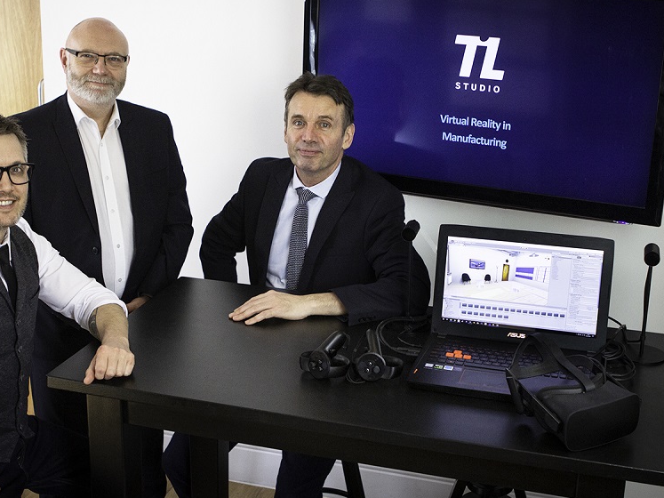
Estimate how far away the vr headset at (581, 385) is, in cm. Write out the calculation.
Edges: (517, 347), (630, 434)
Real span ≈ 28.1 cm
Span in pixels = √((630 − 517)² + (434 − 347)²) = 143 px
Focal length ≈ 830 px
Depth = focal length × real span ÷ span in pixels = 830 × 28.1 ÷ 143 = 163.1 cm
